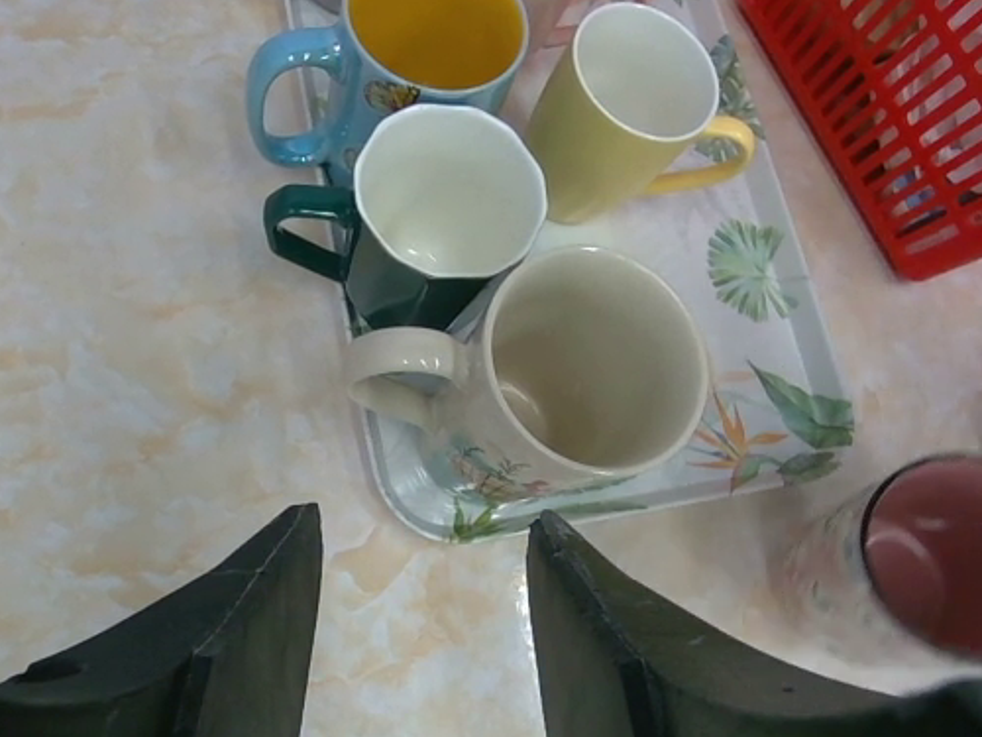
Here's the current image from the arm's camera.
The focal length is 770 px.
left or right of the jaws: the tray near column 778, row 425 right
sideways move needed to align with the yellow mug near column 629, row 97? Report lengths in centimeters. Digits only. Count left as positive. -11.1
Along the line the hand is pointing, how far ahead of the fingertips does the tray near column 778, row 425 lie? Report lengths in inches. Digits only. 9.0
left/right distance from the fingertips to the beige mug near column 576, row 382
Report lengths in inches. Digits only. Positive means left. -3.0
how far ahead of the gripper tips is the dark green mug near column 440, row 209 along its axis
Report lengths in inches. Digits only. 8.7
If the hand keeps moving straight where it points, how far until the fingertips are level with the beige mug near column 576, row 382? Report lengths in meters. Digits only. 0.179
